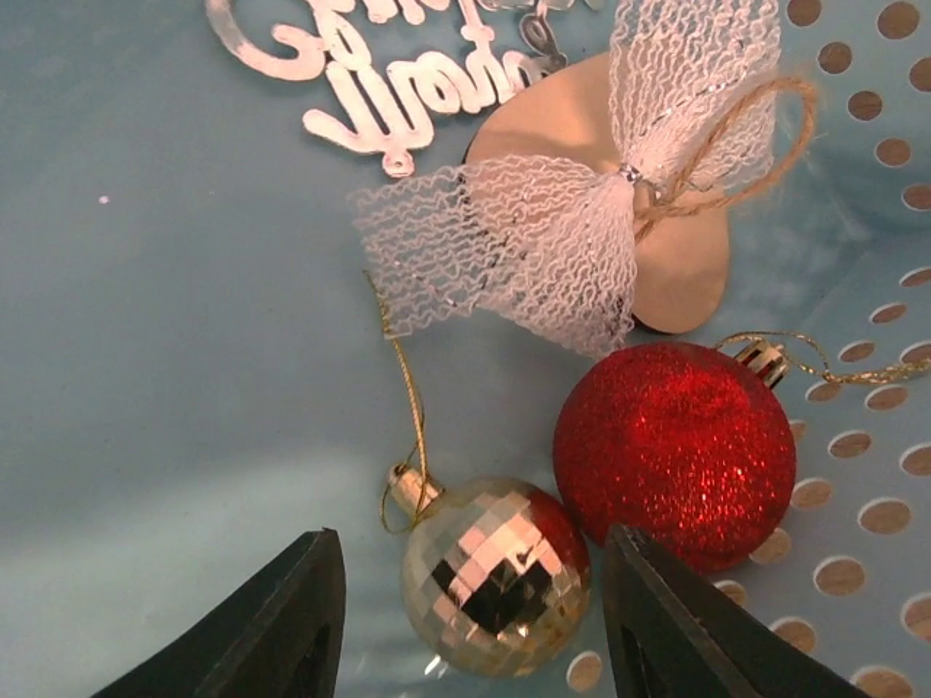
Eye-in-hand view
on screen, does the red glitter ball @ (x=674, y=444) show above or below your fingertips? above
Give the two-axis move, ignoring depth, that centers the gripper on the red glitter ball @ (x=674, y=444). right by 0.036 m and up by 0.013 m
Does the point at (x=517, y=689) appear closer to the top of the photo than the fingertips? no
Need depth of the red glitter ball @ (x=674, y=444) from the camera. 0.104 m
